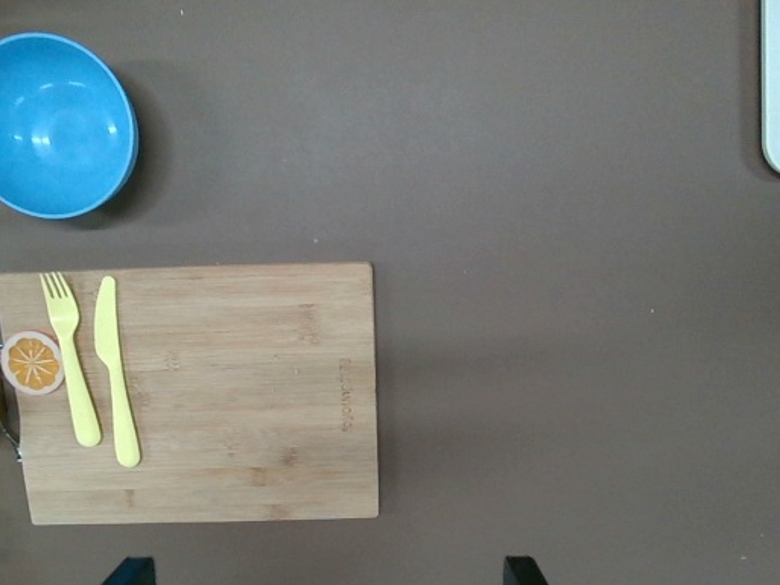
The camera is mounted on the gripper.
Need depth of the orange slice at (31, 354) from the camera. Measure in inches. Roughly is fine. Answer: ~21 inches
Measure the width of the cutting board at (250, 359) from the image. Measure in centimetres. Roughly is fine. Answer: ~33 centimetres
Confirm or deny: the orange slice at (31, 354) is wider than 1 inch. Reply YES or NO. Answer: YES
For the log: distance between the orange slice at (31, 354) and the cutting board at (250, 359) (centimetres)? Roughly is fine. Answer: ~20 centimetres
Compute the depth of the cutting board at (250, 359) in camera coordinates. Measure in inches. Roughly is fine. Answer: ~21 inches
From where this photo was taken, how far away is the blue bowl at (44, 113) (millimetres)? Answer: ~483 millimetres
